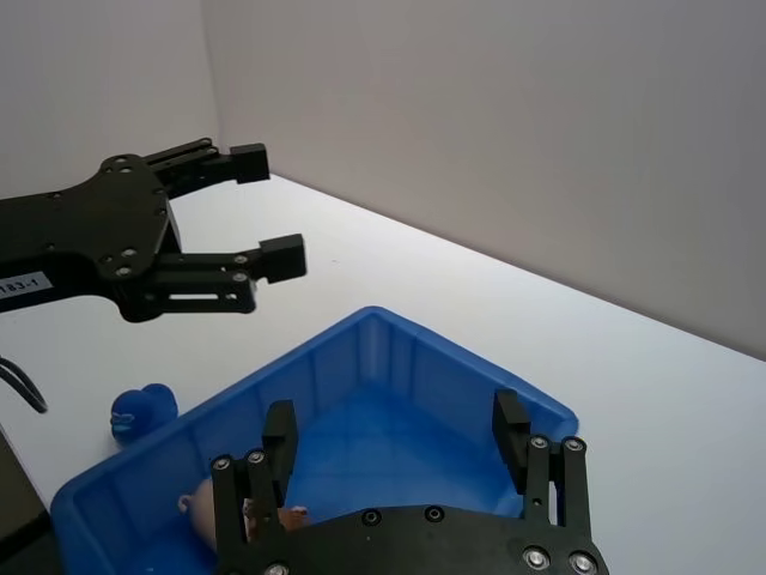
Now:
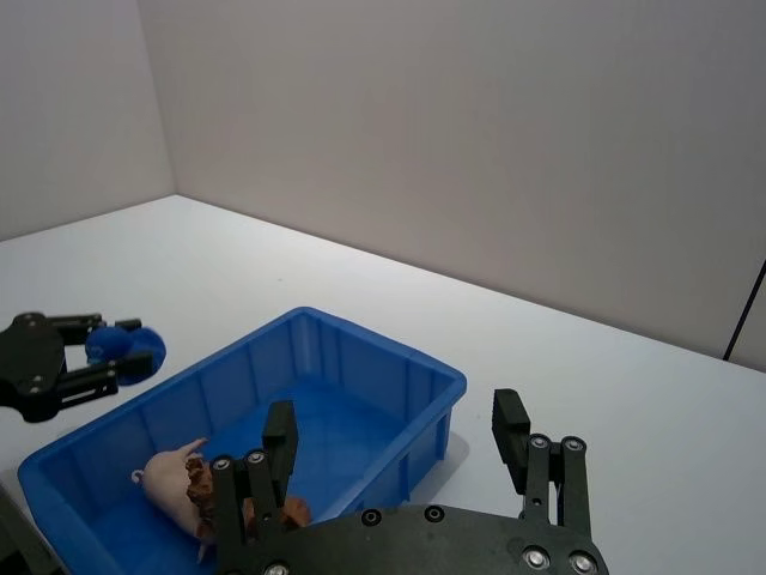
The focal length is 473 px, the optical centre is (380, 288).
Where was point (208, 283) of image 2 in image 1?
hidden
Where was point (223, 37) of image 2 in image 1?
out of view
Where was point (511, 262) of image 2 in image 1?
[603, 264]
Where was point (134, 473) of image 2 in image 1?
[181, 500]
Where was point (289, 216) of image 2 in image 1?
[344, 192]
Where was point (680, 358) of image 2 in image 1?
out of view
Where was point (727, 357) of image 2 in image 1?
out of view
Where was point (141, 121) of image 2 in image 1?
[191, 81]
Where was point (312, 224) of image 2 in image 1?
[371, 203]
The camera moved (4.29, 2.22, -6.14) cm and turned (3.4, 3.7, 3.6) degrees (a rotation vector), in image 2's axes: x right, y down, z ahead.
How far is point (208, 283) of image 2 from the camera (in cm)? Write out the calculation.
Same point in image 1: hidden, so can't triangulate
Depth ≈ 63.1 cm
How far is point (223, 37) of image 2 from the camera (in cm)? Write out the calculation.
Same point in image 1: out of view, so can't triangulate
Depth ≈ 71.7 cm
